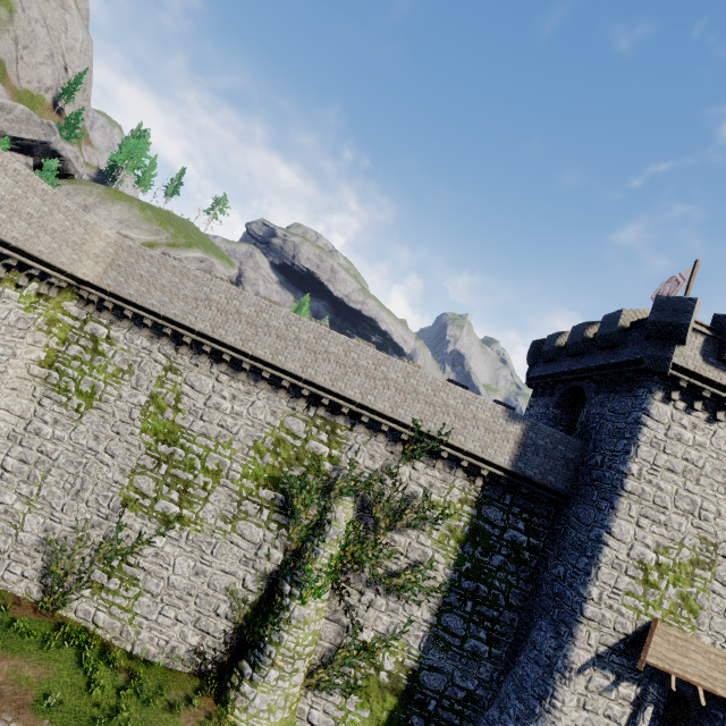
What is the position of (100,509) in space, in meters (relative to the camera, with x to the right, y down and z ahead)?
(-11.55, 6.46, 15.97)

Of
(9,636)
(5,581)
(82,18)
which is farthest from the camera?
(82,18)

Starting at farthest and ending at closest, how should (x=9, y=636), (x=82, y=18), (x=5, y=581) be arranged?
1. (x=82, y=18)
2. (x=5, y=581)
3. (x=9, y=636)

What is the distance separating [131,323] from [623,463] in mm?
22279

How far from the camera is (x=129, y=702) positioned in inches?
518

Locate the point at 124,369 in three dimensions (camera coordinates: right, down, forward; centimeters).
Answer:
(-1103, 29, 1677)

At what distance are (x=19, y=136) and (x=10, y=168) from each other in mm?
44970

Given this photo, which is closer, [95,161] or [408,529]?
[408,529]

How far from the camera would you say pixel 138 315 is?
17109mm

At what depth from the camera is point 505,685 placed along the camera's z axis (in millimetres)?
14656

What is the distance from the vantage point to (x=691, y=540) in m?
14.1

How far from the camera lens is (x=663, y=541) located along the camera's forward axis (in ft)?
46.1

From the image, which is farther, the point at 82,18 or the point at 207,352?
the point at 82,18

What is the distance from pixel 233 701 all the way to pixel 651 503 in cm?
1812

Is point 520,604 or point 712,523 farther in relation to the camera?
point 520,604

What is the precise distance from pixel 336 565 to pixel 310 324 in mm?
10712

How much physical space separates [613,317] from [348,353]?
1291 cm

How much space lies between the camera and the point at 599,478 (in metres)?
15.4

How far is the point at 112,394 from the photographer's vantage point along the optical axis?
16.6m

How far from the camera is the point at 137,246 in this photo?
1702 centimetres

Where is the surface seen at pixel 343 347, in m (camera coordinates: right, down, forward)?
(-0.92, -0.71, 16.91)

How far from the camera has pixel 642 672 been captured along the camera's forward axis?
1343 centimetres

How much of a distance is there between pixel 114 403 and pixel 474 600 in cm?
1859
